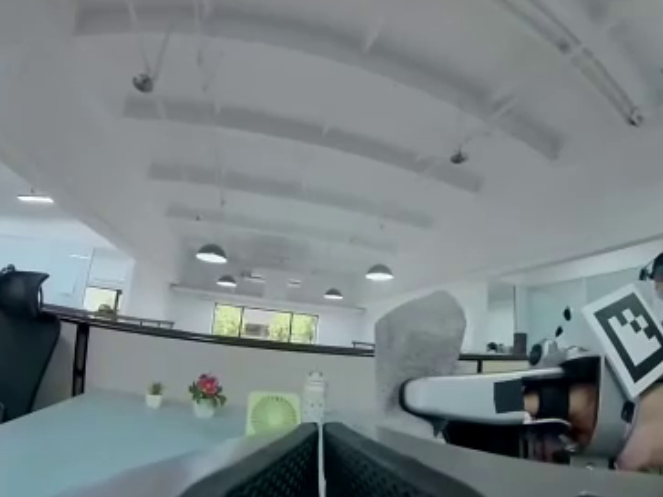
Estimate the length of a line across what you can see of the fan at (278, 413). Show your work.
True size ~ 13.4 cm
Endpoints: (246, 413), (301, 413)
Size in the image = 301 - 246 = 55 px
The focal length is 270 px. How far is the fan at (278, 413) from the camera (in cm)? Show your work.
Distance from the camera = focal length * true size / size in the image = 270 * 13.4 / 55 = 65.8 cm
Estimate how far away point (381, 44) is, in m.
2.026
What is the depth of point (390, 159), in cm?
370.9
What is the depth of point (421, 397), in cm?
16.3
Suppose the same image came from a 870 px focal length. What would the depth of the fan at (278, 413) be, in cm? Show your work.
Distance from the camera = focal length * true size / size in the image = 870 * 13.4 / 55 = 212.0 cm
